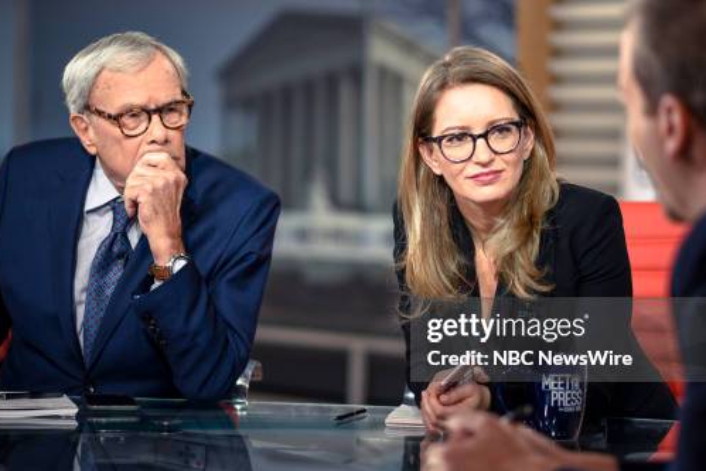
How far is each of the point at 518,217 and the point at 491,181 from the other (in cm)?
10

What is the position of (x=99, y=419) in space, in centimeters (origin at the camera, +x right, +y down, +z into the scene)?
(-44, 32, 219)

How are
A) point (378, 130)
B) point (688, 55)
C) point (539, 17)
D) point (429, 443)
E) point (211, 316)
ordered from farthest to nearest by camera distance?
point (378, 130) → point (539, 17) → point (211, 316) → point (429, 443) → point (688, 55)

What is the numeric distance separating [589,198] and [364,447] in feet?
2.98

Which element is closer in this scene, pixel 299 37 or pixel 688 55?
pixel 688 55

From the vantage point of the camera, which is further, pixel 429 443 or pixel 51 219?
pixel 51 219

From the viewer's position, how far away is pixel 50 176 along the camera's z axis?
2871mm

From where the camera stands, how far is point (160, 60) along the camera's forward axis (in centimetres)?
270

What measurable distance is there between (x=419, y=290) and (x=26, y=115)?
5443mm

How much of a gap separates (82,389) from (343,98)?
13.8 ft

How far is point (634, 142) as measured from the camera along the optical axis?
1431mm

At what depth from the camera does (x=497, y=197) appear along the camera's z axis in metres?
2.58

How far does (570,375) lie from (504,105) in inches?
29.3

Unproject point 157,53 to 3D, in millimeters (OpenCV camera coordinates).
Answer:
(-418, -391, 2701)

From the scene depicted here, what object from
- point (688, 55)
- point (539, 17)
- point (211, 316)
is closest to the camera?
point (688, 55)

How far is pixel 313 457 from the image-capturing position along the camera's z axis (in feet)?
6.20

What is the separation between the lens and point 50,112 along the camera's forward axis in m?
7.50

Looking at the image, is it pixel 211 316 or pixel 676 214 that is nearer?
pixel 676 214

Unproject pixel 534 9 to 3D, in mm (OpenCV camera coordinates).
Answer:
(731, -914, 5120)

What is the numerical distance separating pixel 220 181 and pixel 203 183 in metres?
0.04

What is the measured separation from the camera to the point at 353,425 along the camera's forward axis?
7.22 ft

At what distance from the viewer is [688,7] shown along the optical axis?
125cm

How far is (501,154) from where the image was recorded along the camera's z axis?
8.46ft
